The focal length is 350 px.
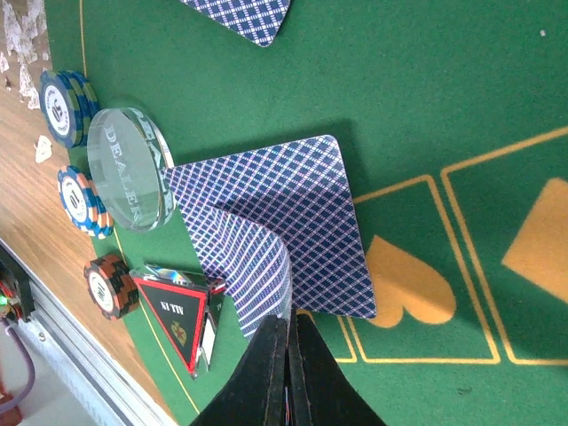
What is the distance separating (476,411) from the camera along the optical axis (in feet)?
0.33

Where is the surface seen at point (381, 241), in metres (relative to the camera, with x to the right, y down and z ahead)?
(0.029, 0.008, 0.104)

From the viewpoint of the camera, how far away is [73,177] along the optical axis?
0.635 feet

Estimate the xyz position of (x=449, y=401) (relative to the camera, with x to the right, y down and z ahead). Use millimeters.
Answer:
(51, 58, 106)

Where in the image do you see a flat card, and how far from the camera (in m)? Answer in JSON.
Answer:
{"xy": [302, 204], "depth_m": 0.111}

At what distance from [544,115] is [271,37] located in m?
0.07

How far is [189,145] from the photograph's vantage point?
0.14 meters

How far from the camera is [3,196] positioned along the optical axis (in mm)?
325

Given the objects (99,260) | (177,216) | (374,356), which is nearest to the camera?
(374,356)

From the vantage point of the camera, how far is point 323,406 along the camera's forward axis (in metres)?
0.05

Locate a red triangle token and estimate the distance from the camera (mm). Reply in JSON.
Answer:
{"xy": [173, 311], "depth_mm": 170}

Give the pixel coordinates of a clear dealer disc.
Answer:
(131, 169)

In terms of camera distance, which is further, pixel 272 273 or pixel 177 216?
pixel 177 216

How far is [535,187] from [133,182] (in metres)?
0.15

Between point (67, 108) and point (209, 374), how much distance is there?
0.517 feet

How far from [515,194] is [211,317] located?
0.13 meters

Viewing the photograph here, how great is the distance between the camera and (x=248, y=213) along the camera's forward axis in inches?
4.97

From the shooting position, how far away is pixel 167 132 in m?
0.15

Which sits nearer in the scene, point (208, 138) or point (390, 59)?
point (390, 59)

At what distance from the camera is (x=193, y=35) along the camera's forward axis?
0.12 meters

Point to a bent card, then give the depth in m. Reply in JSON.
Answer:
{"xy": [253, 261], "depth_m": 0.128}
